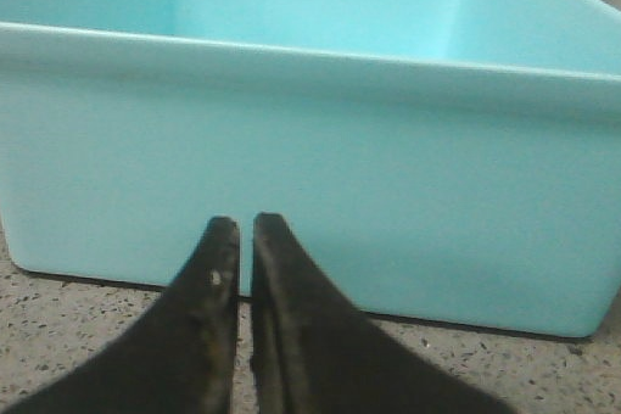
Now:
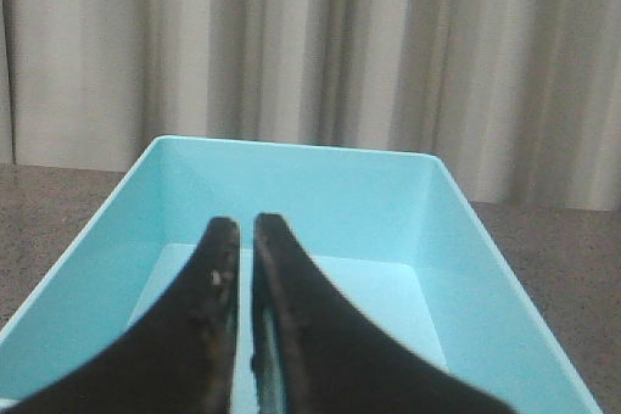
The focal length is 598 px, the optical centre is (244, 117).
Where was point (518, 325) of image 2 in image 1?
[584, 37]
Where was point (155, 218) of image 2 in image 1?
[164, 4]
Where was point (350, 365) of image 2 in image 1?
on the gripper
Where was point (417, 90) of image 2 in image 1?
out of view
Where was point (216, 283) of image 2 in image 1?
on the gripper
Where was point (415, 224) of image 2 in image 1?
[449, 18]
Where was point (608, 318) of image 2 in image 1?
out of view
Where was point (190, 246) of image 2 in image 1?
[202, 43]
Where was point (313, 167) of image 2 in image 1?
out of view
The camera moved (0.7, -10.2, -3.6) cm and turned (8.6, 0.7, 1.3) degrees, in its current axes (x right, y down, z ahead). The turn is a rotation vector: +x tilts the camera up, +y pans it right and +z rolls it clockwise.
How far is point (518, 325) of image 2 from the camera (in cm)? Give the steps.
Same point in image 1: (584, 37)
Lens distortion: small
Without the rotation = (584, 37) rotated by (-8.6, -0.7, -1.3) degrees = (570, 120)
Parallax in y = 120 - 325 = -205 px
Pixels from centre = 120 - 117 = 3 px
Depth = (focal length · move down - pixels from centre · move ahead) / parallax = (598 · (-10.2) - 3 · (-3.6)) / (-205) = (-6099.6 - (-10.8)) / (-205) = -6088.8 / (-205) = 29.7 cm
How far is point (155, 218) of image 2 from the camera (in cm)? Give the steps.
Same point in image 1: (164, 4)
Lens distortion: small
Without the rotation = (164, 4) rotated by (-8.6, -0.7, -1.3) degrees = (156, 97)
Parallax in y = 97 - 218 = -121 px
Pixels from centre = 97 - 117 = -20 px
Depth = (focal length · move down - pixels from centre · move ahead) / parallax = (598 · (-10.2) - (-20) · (-3.6)) / (-121) = (-6099.6 - 72) / (-121) = -6171.6 / (-121) = 51.0 cm
